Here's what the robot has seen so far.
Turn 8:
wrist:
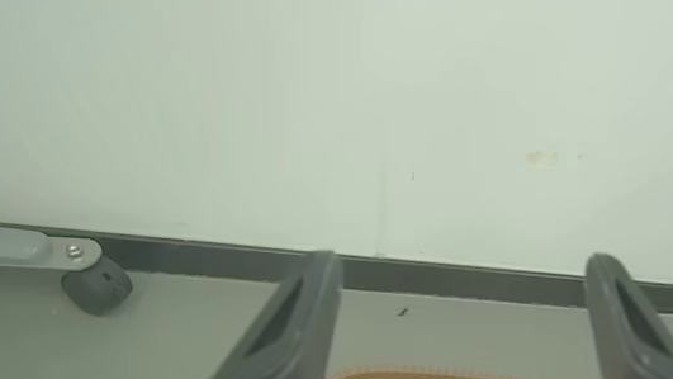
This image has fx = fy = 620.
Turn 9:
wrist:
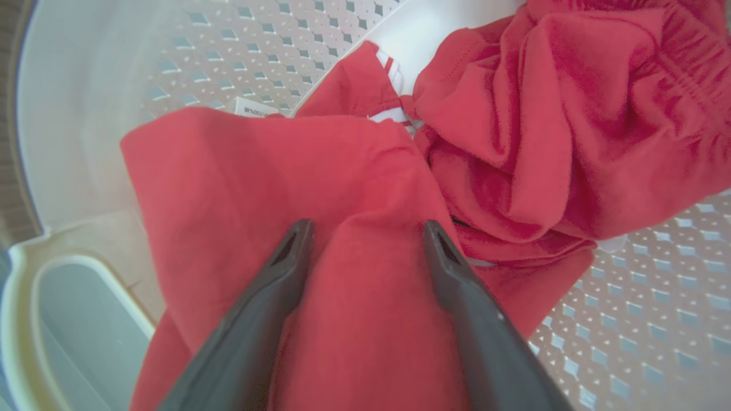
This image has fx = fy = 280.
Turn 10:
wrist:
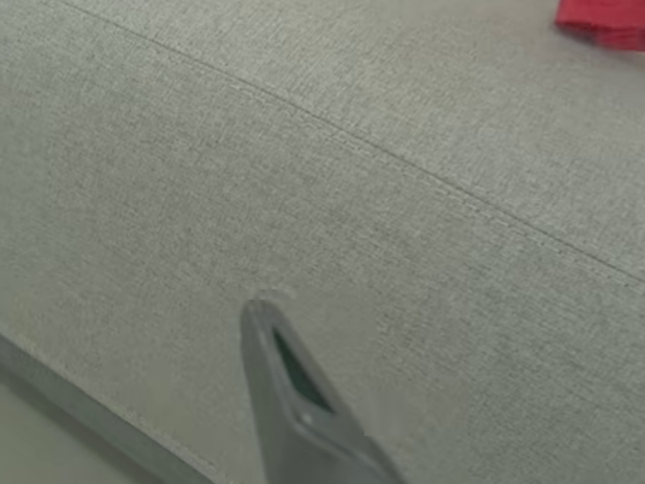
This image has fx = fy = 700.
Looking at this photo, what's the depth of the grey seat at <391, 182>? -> Roughly 323 mm
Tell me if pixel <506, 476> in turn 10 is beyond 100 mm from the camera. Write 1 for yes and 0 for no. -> 1
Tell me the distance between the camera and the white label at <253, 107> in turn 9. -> Roughly 179 mm
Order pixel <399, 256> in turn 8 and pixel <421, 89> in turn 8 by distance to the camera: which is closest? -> Pixel <421, 89> in turn 8
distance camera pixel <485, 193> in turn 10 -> Roughly 325 mm
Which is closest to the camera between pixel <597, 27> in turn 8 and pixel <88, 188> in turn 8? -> Pixel <597, 27> in turn 8
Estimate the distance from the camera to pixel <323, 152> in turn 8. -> Roughly 635 mm
